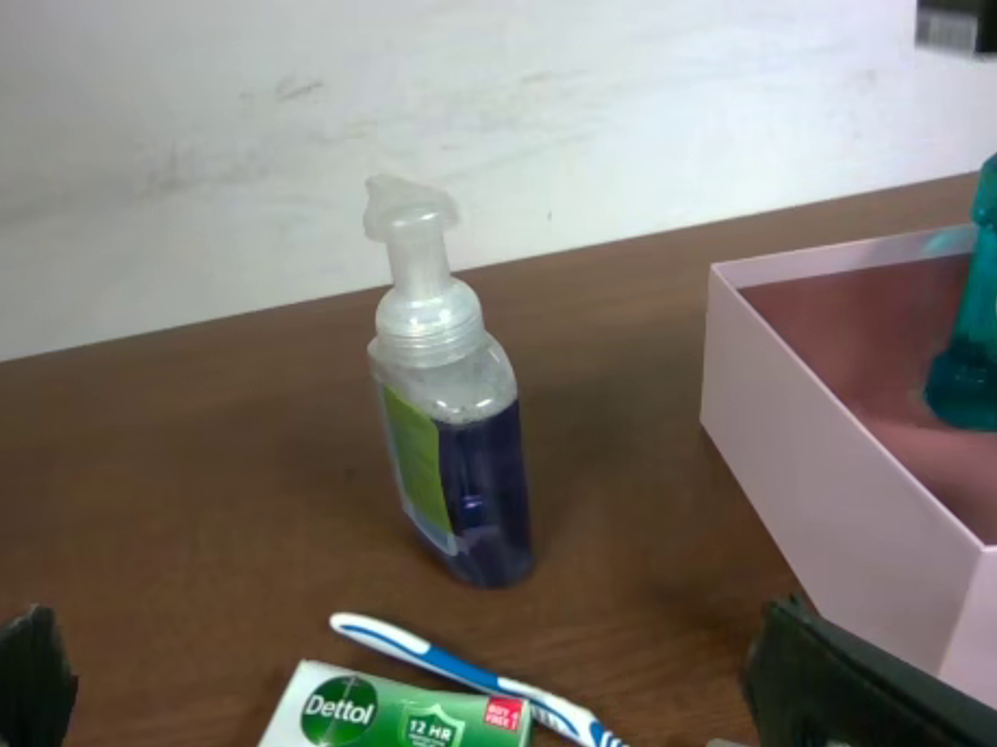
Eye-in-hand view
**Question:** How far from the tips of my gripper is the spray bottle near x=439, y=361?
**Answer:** That's about 16.8 centimeters.

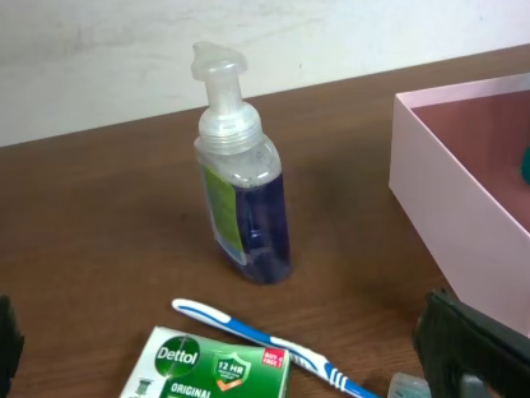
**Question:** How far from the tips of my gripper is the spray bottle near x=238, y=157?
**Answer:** That's about 17.0 centimeters.

